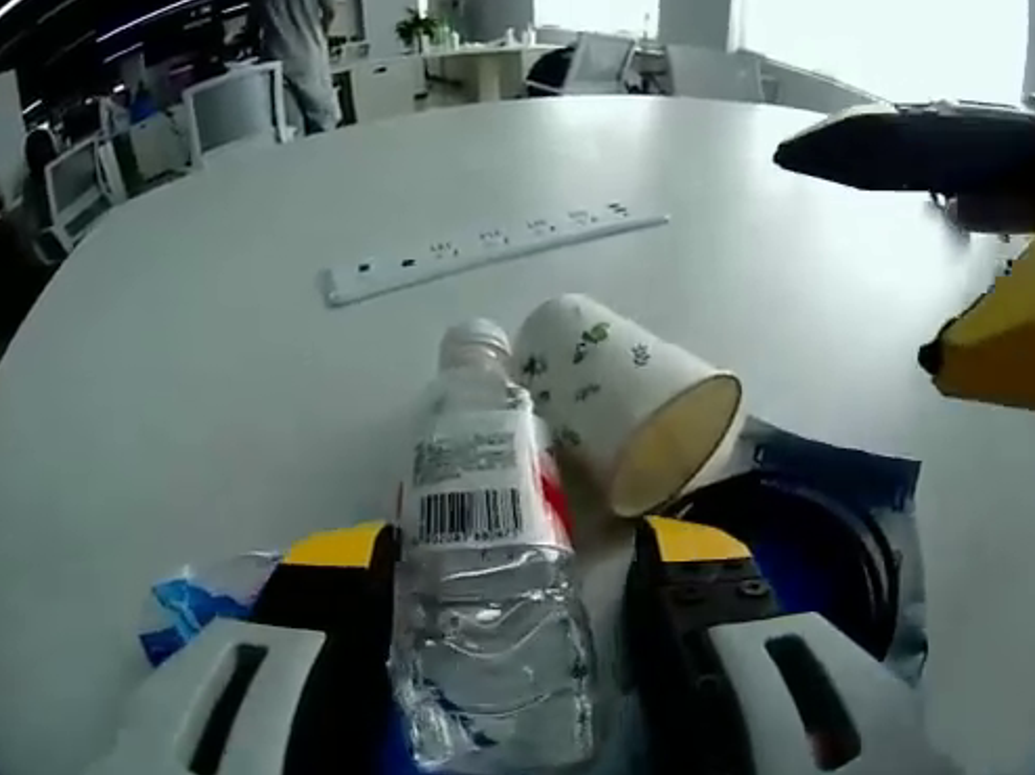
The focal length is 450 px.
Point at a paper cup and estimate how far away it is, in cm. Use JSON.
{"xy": [627, 405], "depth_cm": 13.3}
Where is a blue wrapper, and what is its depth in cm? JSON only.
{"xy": [187, 602], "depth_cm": 9.4}
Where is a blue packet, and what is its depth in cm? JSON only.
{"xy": [841, 463], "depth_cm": 15.0}
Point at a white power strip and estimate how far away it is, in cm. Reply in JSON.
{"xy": [491, 239], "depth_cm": 34.2}
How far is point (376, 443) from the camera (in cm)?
19.8
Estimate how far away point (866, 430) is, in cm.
18.3
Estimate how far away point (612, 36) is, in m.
1.882
